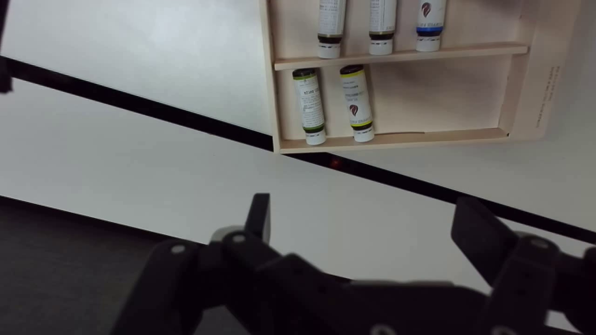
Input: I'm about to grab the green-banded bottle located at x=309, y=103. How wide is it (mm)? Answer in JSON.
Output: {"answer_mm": 23}
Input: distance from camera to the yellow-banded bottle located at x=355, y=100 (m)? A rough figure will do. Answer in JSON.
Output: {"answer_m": 0.34}
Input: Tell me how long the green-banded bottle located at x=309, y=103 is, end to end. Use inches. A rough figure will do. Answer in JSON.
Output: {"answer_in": 3}
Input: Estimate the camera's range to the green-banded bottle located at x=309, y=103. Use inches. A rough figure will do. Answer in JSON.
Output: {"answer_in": 14}
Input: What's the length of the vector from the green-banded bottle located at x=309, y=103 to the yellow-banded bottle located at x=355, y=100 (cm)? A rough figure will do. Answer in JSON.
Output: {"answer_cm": 5}
